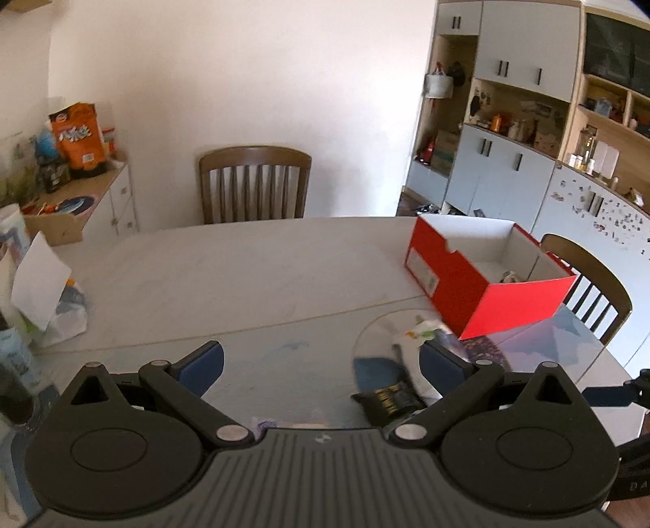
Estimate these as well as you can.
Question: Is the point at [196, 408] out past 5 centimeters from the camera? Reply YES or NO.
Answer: YES

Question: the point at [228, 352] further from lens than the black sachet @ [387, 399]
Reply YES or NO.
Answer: YES

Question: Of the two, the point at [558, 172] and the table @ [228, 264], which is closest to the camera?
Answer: table @ [228, 264]

